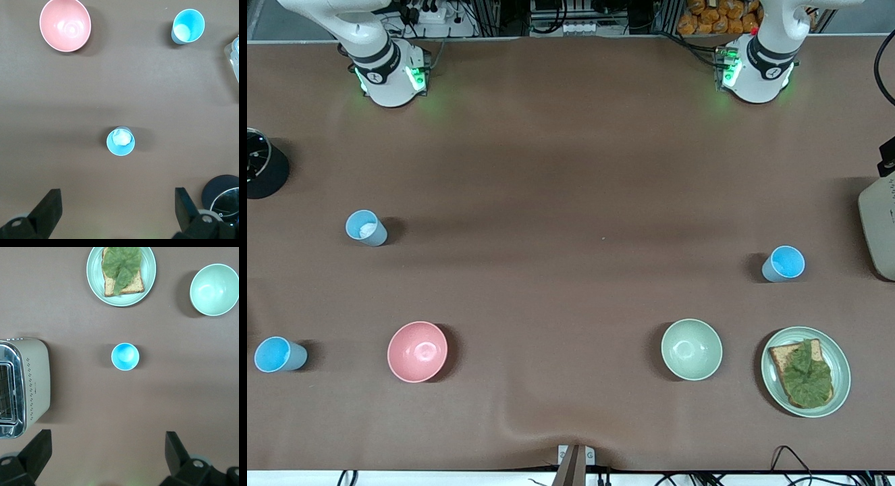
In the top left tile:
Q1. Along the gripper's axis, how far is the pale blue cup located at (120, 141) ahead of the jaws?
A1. Approx. 412 mm.

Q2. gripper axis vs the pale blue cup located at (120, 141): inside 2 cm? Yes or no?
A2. No.

